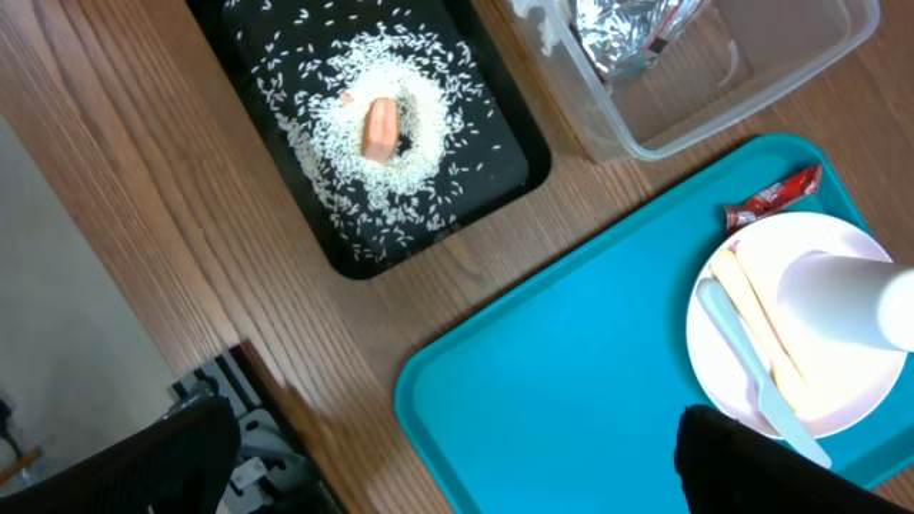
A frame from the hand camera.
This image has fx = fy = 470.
Does the TCP fall short of the pink plate near column 859, row 371 after 18 cm along its heading?
Answer: yes
Q: lateral offset of the teal tray near column 544, row 397 from the end effector's fingertips. Tell me briefly.
Answer: Best guess: 7.2 cm right.
The pink plate near column 859, row 371 is on the left or the right of the end effector? Tell me briefly.
Answer: Hmm, right.
